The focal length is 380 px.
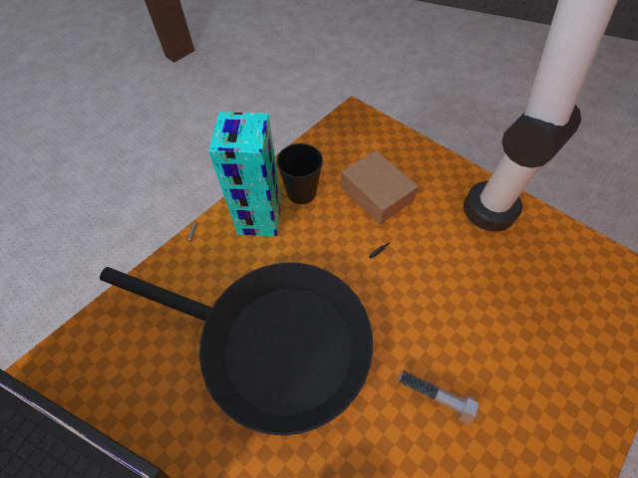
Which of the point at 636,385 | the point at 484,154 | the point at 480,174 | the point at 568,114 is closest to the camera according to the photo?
the point at 568,114

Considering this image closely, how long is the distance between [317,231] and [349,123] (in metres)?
0.282

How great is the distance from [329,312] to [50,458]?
1.337 ft

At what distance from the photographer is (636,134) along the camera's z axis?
1.710 metres

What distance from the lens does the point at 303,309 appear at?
0.593 metres

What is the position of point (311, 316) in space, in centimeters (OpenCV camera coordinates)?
(-1.2, 11.9, 58.7)

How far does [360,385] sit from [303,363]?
9.4 cm

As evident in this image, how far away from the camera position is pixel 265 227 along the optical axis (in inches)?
25.33

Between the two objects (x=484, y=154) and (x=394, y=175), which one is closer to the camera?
(x=394, y=175)

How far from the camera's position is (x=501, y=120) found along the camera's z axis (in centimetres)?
175.8

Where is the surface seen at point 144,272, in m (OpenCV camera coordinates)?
(-0.291, 0.056, 0.631)

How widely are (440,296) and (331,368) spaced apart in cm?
21.0

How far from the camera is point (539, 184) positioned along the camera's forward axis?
1.561 metres

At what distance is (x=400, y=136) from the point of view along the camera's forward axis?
793mm

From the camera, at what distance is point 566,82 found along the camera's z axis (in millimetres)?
447

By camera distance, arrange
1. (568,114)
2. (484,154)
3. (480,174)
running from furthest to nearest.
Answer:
1. (484,154)
2. (480,174)
3. (568,114)

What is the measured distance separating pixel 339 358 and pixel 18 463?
16.90 inches

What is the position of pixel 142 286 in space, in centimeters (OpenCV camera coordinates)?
(-25.6, 6.8, 54.8)

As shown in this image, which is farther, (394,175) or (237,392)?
(394,175)

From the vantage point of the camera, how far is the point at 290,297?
60.3cm

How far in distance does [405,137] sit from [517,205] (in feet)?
0.860

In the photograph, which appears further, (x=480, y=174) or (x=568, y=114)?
(x=480, y=174)

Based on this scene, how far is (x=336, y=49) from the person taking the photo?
6.723 feet
